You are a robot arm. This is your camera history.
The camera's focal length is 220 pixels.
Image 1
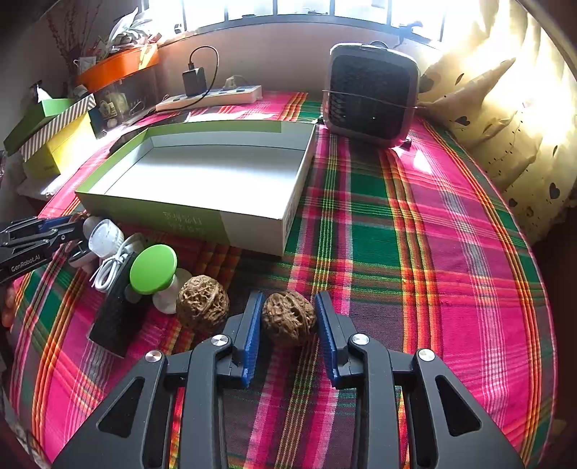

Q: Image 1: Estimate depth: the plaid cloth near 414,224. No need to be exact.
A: 0.17 m
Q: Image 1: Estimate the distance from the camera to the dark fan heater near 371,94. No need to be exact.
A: 0.20 m
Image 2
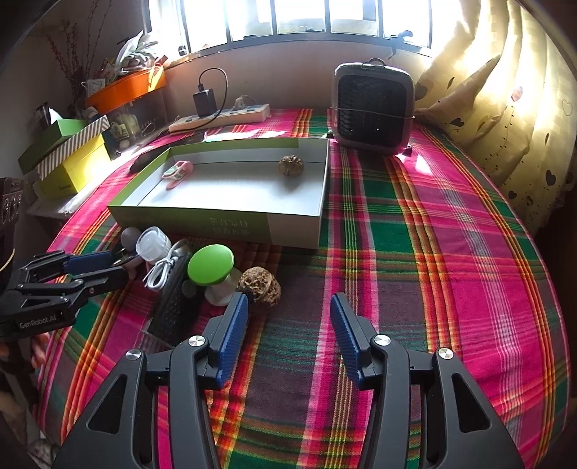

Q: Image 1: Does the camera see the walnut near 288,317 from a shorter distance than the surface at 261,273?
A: Yes
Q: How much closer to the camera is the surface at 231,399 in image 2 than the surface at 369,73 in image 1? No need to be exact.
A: 0.08 m
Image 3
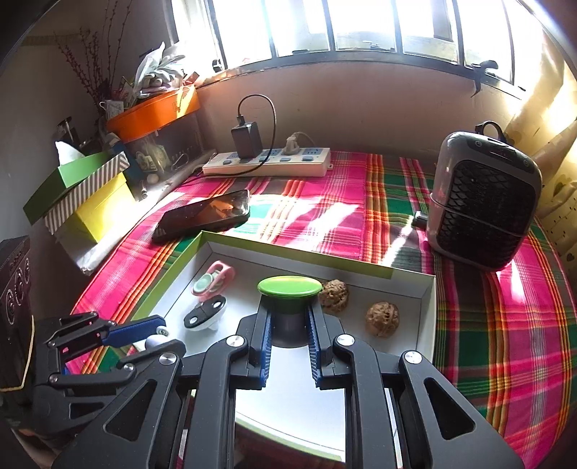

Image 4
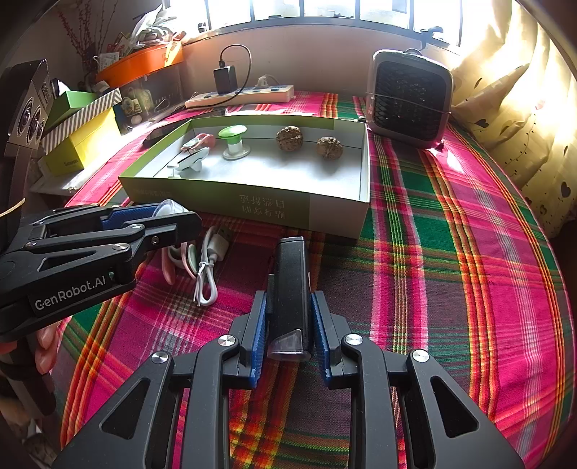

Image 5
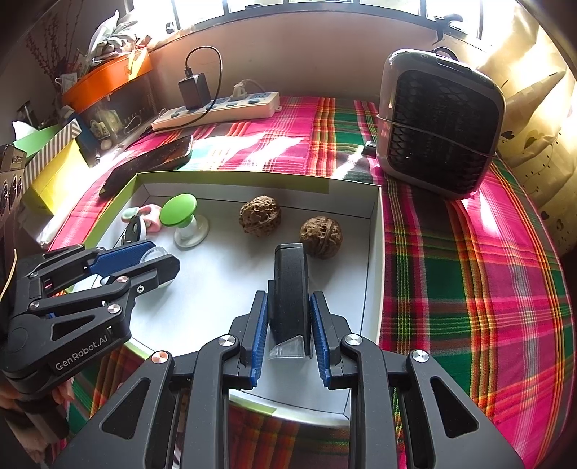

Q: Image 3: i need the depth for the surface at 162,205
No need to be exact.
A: 0.39 m
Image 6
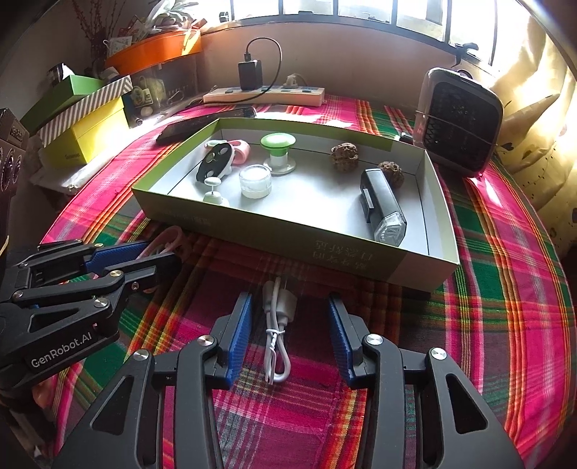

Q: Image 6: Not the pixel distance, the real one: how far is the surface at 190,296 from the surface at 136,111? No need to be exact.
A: 0.59 m
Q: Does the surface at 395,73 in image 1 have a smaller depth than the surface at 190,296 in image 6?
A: No
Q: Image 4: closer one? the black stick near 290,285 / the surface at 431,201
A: The black stick near 290,285
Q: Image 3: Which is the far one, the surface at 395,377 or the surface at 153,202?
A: The surface at 153,202
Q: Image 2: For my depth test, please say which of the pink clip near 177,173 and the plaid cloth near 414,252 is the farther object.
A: The pink clip
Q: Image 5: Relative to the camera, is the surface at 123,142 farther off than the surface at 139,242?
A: Yes
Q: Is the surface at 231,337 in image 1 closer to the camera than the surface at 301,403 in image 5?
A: Yes
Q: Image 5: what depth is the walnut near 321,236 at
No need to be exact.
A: 0.14 m
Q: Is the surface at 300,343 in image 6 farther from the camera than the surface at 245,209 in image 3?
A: No
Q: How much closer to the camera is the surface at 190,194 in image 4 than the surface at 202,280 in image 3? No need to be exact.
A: 0.04 m
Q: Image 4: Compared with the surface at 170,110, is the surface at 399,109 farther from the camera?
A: No
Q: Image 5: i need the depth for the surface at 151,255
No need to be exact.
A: 0.15 m
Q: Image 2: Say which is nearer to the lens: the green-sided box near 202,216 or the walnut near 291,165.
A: The green-sided box
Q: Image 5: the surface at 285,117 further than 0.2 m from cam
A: Yes
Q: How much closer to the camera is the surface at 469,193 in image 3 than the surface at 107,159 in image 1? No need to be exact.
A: 0.05 m
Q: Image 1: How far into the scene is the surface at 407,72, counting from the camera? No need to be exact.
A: 0.16 m
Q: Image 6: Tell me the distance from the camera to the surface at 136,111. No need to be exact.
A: 0.42 m
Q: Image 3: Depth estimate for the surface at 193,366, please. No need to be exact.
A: 0.07 m
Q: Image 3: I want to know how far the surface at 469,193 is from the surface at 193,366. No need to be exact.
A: 0.22 m
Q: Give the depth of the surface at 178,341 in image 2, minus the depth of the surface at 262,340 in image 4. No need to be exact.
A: 0.03 m
